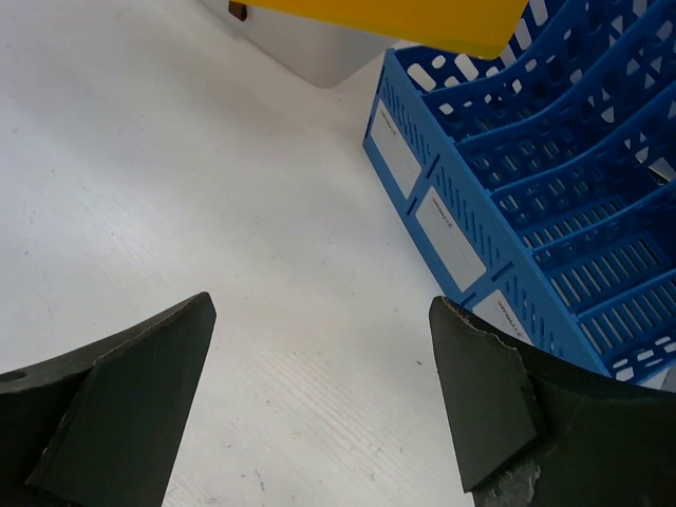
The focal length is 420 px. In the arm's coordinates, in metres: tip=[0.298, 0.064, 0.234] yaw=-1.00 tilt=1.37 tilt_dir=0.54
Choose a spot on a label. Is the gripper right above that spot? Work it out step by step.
Label: pixel (466, 268)
Going straight down, the gripper lands at: (293, 400)
Gap right in the image ≈ 0.138 m
Gap up in the image ≈ 0.102 m
Image right, in the arm's axes = (cos(yaw), sin(yaw)) = (cos(-1.00), sin(-1.00)) = (0.540, -0.841)
Image up, in the arm's axes = (-sin(yaw), cos(yaw)) = (0.841, 0.540)
Move = gap right × image right + gap up × image up = 0.138 × (0.540, -0.841) + 0.102 × (0.841, 0.540) = (0.160, -0.061) m
Target = tip + move = (0.298, 0.064) + (0.160, -0.061) = (0.458, 0.003) m
Distance to move = √(0.160² + (-0.061)²) = 0.171 m
Lined up (within 0.02 m)? 0.171 ≥ 0.02, so no
